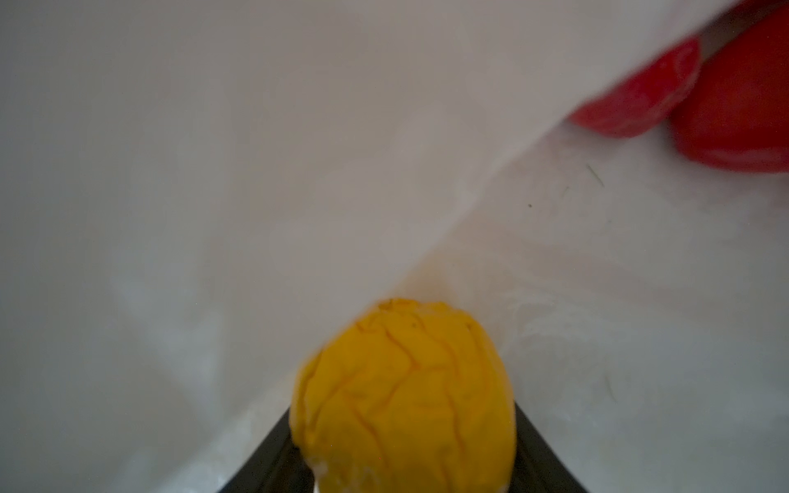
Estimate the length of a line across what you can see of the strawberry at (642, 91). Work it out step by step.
Physical span: about 1.7 cm
Edge pixels: (632, 76), (661, 120)
Apparent span = sqrt((661 - 632)^2 + (120 - 76)^2) = 53 px
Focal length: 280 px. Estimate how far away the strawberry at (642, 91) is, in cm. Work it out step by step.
Distance from the camera = focal length * physical span / apparent span = 280 * 1.7 / 53 = 9.0 cm
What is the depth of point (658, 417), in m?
0.096
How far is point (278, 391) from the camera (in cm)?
13.1
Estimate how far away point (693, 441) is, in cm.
9.3
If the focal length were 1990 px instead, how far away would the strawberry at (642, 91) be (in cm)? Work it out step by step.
Distance from the camera = focal length * physical span / apparent span = 1990 * 1.7 / 53 = 63.8 cm
